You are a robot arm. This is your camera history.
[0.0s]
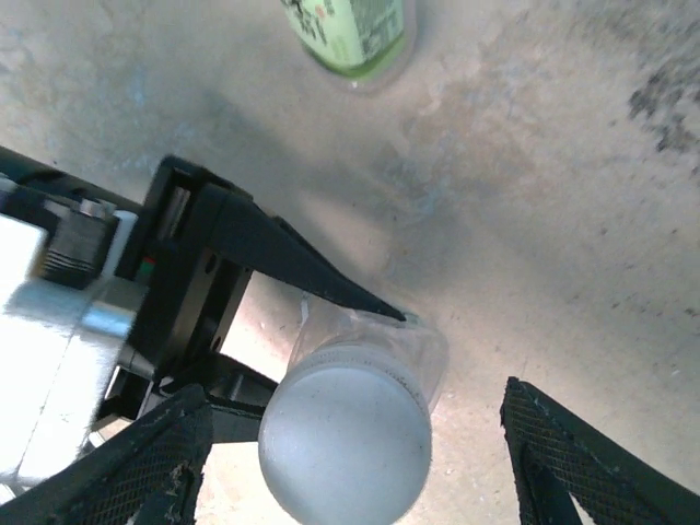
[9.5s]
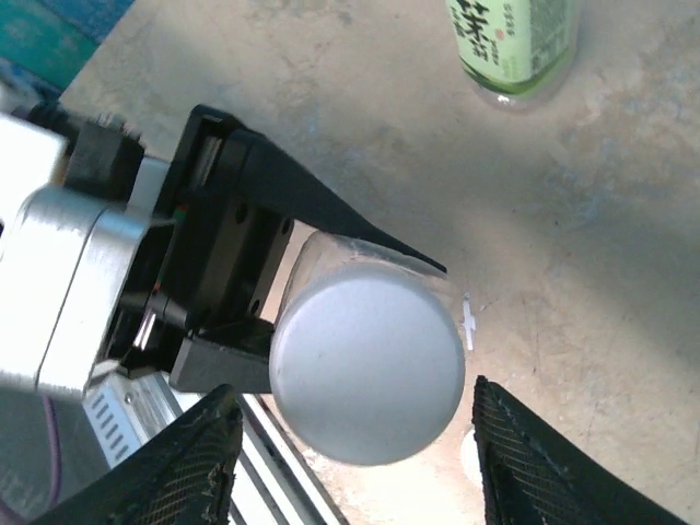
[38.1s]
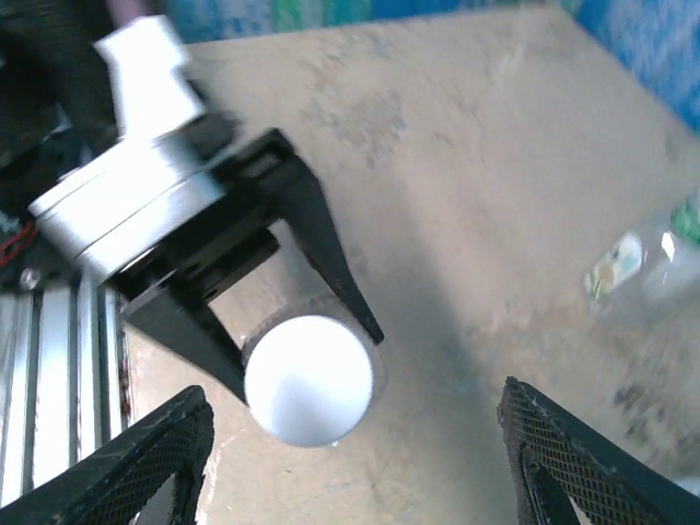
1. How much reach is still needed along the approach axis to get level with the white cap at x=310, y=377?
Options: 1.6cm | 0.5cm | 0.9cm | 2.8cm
2.8cm
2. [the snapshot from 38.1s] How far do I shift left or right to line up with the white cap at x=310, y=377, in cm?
left by 1.4cm
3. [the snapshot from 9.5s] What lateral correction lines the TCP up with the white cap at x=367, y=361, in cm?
right by 0.2cm
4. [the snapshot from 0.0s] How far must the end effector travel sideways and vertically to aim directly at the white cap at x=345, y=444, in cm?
left by 0.3cm, down by 0.6cm
